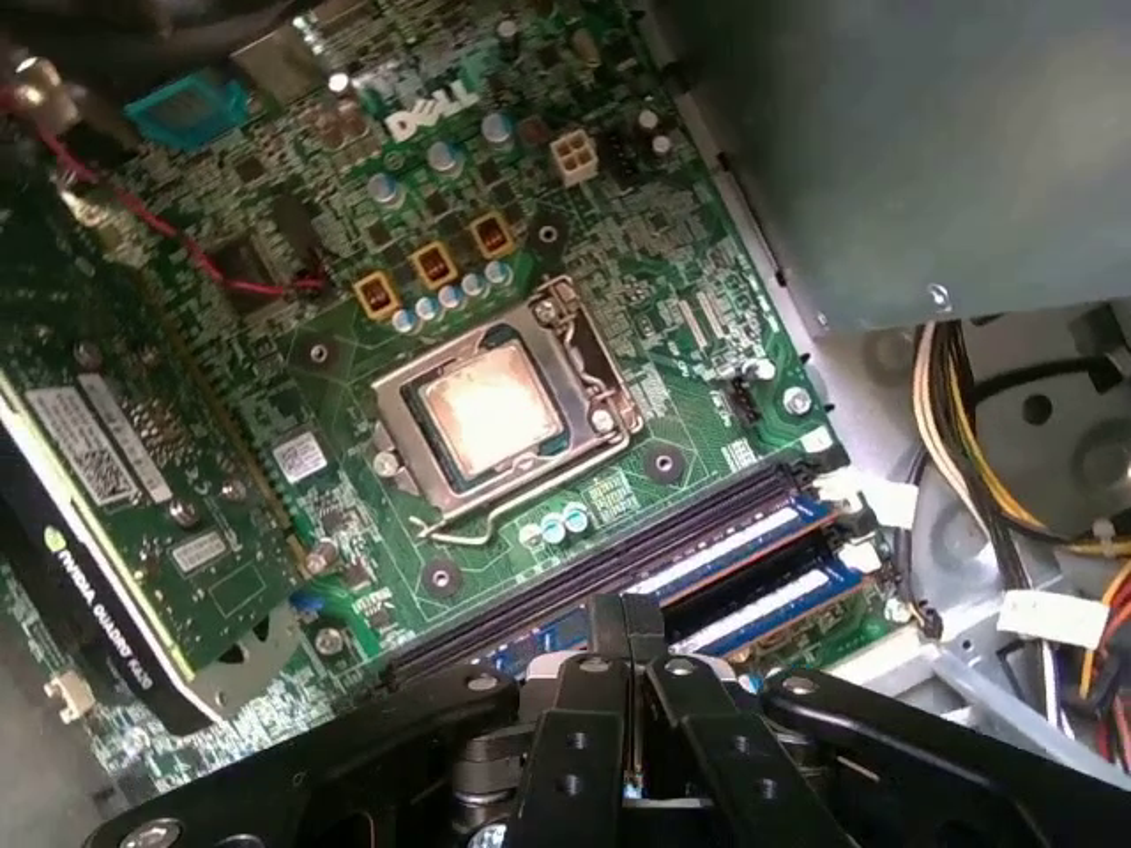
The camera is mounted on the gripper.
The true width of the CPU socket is 2.0 in.
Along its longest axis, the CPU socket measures 2.9 in.
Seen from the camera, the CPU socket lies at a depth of 7.9 in.
